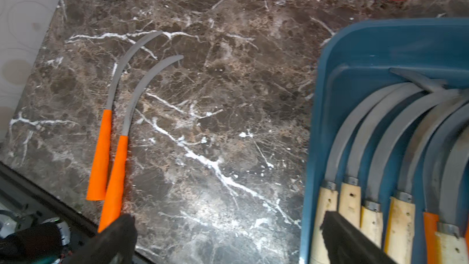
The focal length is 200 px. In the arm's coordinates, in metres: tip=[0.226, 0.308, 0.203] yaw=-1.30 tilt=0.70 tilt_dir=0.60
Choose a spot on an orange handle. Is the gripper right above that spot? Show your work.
Orange handle: pixel (99, 169)
Going straight down, the gripper lands at: (266, 178)
Gap right in the picture ≈ -0.277 m
Gap up in the picture ≈ 0.005 m
Picture right, in the arm's axes = (cos(yaw), sin(yaw)) = (cos(-1.30), sin(-1.30)) = (0.267, -0.964)
Picture up, in the arm's axes = (-sin(yaw), cos(yaw)) = (0.964, 0.267)
Move = gap right · picture right + gap up · picture up = -0.277 · (0.267, -0.964) + 0.005 · (0.964, 0.267) = (-0.069, 0.268) m
Goal = tip + move = (0.226, 0.308) + (-0.069, 0.268) = (0.157, 0.576) m
Length of the move = √((-0.069)² + 0.268²) = 0.277 m
Lined up (within 0.02 m)? 0.277 ≥ 0.02, so no
